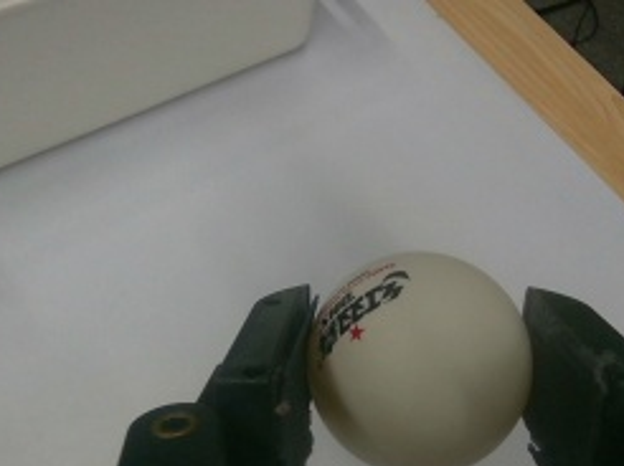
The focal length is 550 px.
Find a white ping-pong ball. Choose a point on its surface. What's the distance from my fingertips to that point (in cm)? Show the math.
Where the fingertips would meet: at (405, 335), depth ≈ 11.2 cm
White ping-pong ball: at (417, 365), depth ≈ 8.6 cm
Forward = object depth - fingertip depth = 8.6 - 11.2 = -2.6 cm
Right of the fingertips ≈ 0.0 cm
Down from the fingertips ≈ 0.3 cm
Straight-line distance = √(forward² + right² + down²) = √((-2.6)² + 0.0² + 0.3²) = 2.6 cm
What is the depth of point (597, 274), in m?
0.34
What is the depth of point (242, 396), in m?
0.07
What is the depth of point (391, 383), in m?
0.09
